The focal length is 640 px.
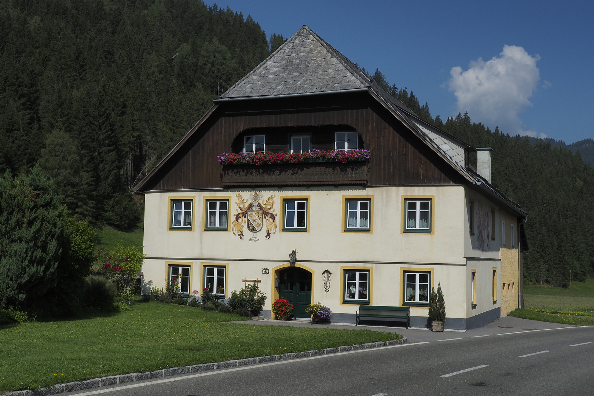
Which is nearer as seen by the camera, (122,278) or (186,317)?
(186,317)

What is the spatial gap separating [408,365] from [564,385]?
10.5ft

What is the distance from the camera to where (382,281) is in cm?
2475

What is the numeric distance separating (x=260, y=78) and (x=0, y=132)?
50.3 metres

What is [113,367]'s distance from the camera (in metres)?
11.0

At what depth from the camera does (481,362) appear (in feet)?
45.6

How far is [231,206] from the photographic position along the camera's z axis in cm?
2723

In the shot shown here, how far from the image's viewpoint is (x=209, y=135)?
2766cm

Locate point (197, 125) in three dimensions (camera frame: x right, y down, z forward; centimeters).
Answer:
(-430, -313, 2734)

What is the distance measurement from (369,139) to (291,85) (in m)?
4.29

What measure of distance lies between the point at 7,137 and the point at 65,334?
61.2 m

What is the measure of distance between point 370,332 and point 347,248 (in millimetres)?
6695

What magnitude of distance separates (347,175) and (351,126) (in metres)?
1.98

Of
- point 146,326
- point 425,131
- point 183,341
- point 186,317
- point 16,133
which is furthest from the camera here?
point 16,133

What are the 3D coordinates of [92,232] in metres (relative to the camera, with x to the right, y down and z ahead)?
(-7.21, 1.22, 22.38)

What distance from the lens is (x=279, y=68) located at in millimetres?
28266

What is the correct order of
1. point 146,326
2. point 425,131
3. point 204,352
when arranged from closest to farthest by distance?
point 204,352 → point 146,326 → point 425,131

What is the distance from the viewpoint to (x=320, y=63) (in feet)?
90.4

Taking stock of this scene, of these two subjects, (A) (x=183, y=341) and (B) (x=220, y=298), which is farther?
(B) (x=220, y=298)

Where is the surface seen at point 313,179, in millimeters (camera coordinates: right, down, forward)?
(664, -753, 25844)

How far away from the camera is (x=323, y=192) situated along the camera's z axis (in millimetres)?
25875

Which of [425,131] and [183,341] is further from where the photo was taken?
[425,131]

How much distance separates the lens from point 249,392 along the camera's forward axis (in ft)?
31.8
